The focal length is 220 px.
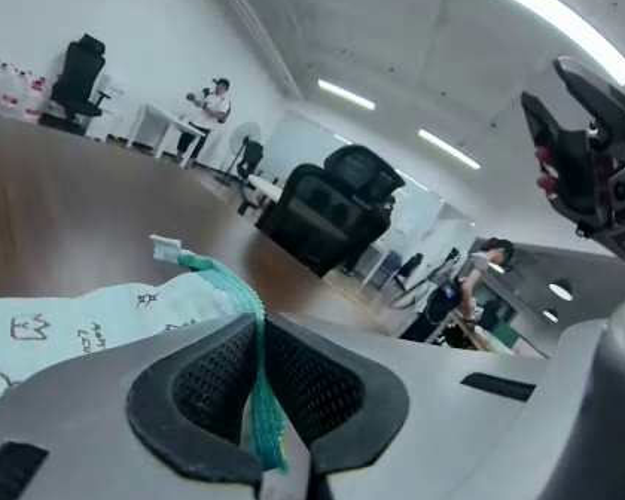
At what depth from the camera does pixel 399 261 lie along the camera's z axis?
4924 millimetres

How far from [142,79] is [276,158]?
3513 millimetres

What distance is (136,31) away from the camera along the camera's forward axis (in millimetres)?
1372

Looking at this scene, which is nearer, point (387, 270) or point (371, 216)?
point (371, 216)

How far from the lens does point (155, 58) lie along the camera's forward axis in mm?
1848

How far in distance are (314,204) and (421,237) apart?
15.714 ft

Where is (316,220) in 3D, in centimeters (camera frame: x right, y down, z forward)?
(1.6, -11.2, 88.6)

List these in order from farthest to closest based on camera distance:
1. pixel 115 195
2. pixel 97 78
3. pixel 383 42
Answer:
pixel 383 42 → pixel 97 78 → pixel 115 195

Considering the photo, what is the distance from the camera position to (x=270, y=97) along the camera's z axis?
449.5 centimetres

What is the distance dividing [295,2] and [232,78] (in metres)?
1.870

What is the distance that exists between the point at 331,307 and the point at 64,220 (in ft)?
1.522

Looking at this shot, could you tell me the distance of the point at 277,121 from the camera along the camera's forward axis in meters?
5.090

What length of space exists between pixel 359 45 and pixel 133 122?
4.251 metres

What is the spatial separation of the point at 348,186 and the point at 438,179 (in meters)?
4.974

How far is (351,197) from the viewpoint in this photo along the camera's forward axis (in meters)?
0.849

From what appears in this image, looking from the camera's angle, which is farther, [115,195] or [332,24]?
[332,24]

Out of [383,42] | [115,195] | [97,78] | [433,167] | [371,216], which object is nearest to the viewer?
[115,195]

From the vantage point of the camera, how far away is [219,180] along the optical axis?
416.1 cm

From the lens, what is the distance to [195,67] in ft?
8.072

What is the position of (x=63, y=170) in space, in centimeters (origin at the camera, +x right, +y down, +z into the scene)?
(-35.3, -9.9, 18.5)

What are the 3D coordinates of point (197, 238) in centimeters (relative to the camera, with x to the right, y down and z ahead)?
(-18.7, -1.4, 33.9)

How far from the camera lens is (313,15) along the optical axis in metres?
2.819

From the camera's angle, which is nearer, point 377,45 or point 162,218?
point 162,218
